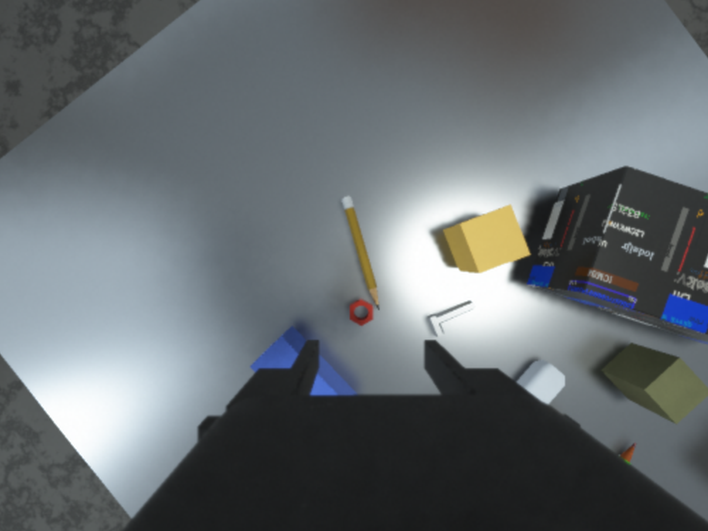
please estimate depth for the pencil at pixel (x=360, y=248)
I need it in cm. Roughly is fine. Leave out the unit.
23
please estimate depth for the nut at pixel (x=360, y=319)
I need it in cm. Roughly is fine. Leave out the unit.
23
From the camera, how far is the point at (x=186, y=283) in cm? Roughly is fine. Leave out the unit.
24
